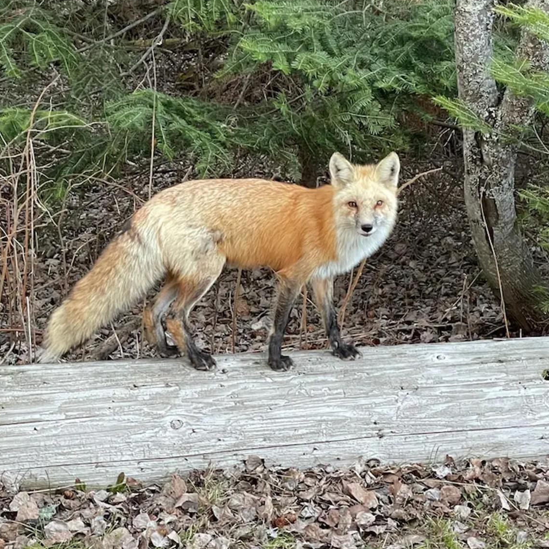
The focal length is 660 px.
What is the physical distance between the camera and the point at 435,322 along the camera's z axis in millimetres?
6523

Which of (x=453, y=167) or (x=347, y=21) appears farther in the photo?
(x=453, y=167)

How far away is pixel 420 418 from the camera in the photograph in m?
4.11

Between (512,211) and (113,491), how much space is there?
3.75 m

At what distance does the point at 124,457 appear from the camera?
384 centimetres

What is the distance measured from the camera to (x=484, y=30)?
4.79m

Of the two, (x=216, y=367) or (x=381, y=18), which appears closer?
(x=216, y=367)

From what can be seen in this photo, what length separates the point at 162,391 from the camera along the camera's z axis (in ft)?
13.0

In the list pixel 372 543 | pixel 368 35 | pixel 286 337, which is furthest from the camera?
pixel 286 337

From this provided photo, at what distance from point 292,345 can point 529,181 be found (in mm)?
2597

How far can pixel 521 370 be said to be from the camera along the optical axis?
14.0 feet

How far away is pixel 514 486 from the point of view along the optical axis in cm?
386

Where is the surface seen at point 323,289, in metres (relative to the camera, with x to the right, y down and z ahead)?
(0.32, 0.10, 4.37)

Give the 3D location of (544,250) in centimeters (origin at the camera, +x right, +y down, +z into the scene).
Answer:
(267, -23, 658)

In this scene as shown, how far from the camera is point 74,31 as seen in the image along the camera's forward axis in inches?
240

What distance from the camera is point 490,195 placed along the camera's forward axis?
535 centimetres

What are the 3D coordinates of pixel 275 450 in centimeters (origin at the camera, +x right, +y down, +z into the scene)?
(1, 106, 399)

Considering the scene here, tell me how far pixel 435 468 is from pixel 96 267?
2415 millimetres

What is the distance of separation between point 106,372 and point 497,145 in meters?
3.35

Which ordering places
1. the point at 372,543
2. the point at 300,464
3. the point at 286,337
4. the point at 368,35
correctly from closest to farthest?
1. the point at 372,543
2. the point at 300,464
3. the point at 368,35
4. the point at 286,337

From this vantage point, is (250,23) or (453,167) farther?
(453,167)

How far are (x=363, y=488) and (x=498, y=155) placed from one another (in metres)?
2.82

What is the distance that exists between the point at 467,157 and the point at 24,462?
153 inches
